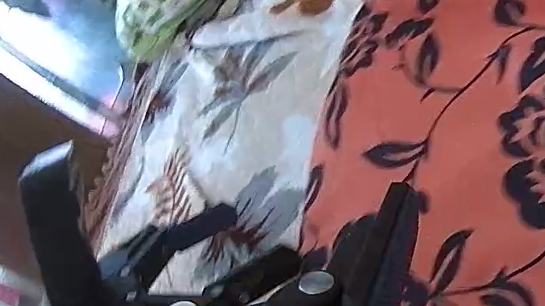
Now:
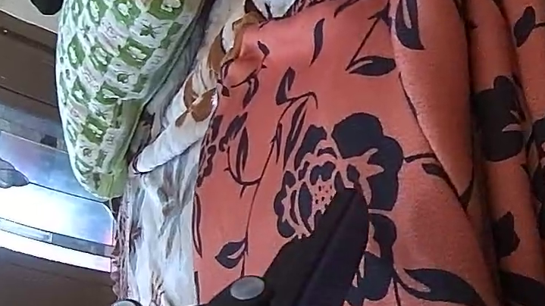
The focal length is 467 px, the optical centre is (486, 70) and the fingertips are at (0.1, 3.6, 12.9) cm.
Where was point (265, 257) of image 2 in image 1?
[464, 169]
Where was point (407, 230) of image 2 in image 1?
out of view
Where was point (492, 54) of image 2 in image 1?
out of view
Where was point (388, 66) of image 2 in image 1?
out of view
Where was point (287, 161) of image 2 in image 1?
[530, 85]
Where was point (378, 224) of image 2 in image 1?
out of view
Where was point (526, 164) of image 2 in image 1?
out of view
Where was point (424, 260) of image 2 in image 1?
out of view
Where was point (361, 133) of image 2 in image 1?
out of view
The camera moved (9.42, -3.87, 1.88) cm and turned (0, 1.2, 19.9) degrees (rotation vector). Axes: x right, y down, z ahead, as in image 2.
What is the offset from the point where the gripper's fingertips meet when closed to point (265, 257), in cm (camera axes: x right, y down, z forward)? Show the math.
Same point in image 1: (464, 169)
Lens distortion: too large to triangulate
Depth by eye: about 17.1 cm
Right of the camera: about -9.4 cm
Down from the camera: about 7.9 cm
From the fingertips = (right, down, depth) - fingertips = (-9.4, 7.9, 17.1) - (0.1, 3.6, 12.9) = (-9.5, 4.3, 4.2) cm
If I closed now, would that point be between the fingertips? no
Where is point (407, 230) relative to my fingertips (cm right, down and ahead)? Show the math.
Same point in image 1: out of view, so can't triangulate
Depth by eye: about 12.6 cm
Right of the camera: about -2.2 cm
Down from the camera: about 4.6 cm
From the fingertips = (right, down, depth) - fingertips = (-2.2, 4.6, 12.6) - (0.1, 3.6, 12.9) = (-2.3, 1.0, -0.3) cm
If I closed now, would that point be between the fingertips? maybe
